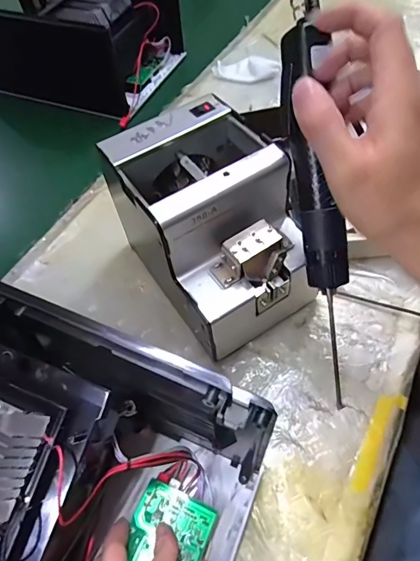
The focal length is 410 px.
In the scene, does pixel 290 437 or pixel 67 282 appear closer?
pixel 290 437

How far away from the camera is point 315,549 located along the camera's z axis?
29.9 centimetres

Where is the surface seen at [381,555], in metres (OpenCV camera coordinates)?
(0.182, 0.292, 0.439)

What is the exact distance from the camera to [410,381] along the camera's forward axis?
1.207ft

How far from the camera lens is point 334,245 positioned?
323mm

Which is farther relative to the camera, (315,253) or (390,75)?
(315,253)

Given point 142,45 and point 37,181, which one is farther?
point 37,181

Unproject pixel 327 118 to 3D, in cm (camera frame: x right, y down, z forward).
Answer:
(6.6, -9.1, 23.3)

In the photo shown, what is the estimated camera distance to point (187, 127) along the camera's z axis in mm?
370

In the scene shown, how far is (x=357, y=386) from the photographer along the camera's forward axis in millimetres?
364

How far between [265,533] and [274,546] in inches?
0.41

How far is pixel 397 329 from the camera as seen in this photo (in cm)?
39.4

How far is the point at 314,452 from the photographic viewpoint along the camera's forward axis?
1.101ft

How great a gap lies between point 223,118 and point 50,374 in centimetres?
26.3

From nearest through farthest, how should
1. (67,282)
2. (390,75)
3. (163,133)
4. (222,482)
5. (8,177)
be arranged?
1. (390,75)
2. (222,482)
3. (163,133)
4. (67,282)
5. (8,177)

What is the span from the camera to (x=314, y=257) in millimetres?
331

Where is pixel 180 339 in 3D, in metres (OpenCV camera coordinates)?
(-0.028, 0.057, 0.401)

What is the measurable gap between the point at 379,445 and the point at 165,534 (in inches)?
7.15

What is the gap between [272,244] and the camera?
33.8 cm

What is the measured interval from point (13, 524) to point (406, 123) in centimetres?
31.8

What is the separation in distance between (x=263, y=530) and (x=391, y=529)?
23.2cm

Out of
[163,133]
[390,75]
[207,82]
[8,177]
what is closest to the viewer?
[390,75]

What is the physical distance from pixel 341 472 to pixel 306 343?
11.6 centimetres
